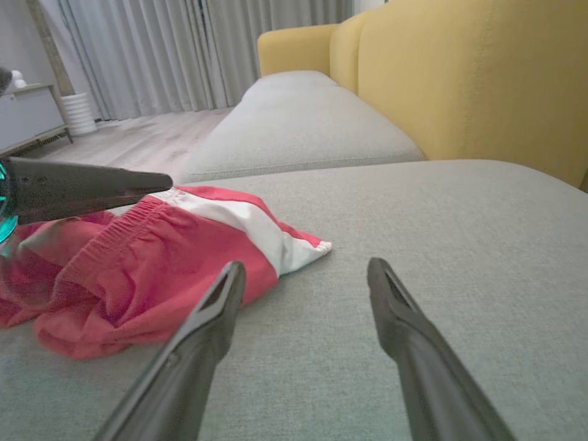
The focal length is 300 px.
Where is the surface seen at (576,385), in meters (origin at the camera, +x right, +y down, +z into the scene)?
(0.161, 0.093, 0.154)

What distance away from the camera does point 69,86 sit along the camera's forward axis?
9.488 ft

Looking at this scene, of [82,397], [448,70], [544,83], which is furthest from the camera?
[448,70]

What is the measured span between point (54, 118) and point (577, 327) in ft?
10.843

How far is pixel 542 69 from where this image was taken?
50.6 cm

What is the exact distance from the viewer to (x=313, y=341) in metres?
0.194

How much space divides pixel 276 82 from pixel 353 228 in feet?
5.758

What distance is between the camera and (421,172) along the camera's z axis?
428 mm

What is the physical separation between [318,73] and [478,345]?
234.9 cm

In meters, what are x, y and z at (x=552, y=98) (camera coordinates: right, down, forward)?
(0.459, -0.217, 0.526)

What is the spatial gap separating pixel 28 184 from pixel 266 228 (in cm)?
14.0

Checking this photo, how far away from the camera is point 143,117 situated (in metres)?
3.499

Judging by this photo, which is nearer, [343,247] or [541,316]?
[541,316]

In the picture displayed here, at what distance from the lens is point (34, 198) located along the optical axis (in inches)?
6.76

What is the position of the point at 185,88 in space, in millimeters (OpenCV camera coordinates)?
(-1216, -1474, 3522)

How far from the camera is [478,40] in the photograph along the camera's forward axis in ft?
1.709

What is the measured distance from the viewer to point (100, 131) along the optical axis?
305.9 centimetres

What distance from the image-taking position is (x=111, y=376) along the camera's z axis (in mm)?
186

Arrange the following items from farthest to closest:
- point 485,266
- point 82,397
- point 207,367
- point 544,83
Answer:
point 544,83 → point 485,266 → point 82,397 → point 207,367

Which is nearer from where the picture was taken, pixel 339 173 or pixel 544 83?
pixel 339 173

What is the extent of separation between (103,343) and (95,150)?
8.812 feet

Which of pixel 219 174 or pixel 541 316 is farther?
pixel 219 174

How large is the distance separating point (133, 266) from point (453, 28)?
67.4cm
